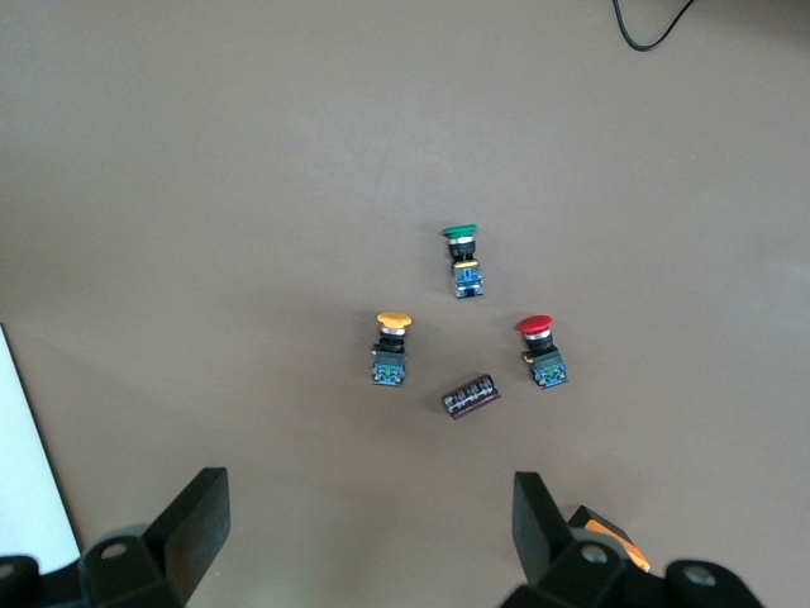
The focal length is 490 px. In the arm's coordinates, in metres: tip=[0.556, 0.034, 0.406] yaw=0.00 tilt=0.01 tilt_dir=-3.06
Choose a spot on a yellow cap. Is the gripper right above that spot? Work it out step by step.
Yellow cap: pixel (392, 319)
Going straight down, the gripper lands at: (398, 319)
Error right in the image: about -0.006 m
Error up in the image: about 0.000 m
Image right, in the arm's axes = (cos(yaw), sin(yaw)) = (cos(0.00), sin(0.00)) = (1.000, 0.000)
Image up, in the arm's axes = (-sin(yaw), cos(yaw)) = (0.000, 1.000)
Move = error right * image right + error up * image up = -0.006 * (1.000, 0.000) + 0.000 * (0.000, 1.000) = (-0.006, 0.000) m
Goal = tip + move = (0.556, 0.034) + (-0.006, 0.000) = (0.550, 0.034) m
Distance to move = sqrt((-0.006)^2 + 0.000^2) = 0.006 m
Lined up (within 0.02 m)? 0.006 < 0.02, so yes
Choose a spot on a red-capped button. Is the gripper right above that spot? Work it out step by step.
Red-capped button: pixel (538, 323)
Going straight down, the gripper lands at: (398, 319)
Error right in the image: about 0.157 m
Error up in the image: about -0.007 m
Image right, in the arm's axes = (cos(yaw), sin(yaw)) = (cos(0.00), sin(0.00)) = (1.000, 0.000)
Image up, in the arm's axes = (-sin(yaw), cos(yaw)) = (0.000, 1.000)
Move = error right * image right + error up * image up = 0.157 * (1.000, 0.000) + (-0.007) * (0.000, 1.000) = (0.157, -0.007) m
Goal = tip + move = (0.556, 0.034) + (0.157, -0.007) = (0.713, 0.027) m
Distance to move = sqrt(0.157^2 + (-0.007)^2) = 0.157 m
Lined up (within 0.02 m)? 0.157 >= 0.02, so no
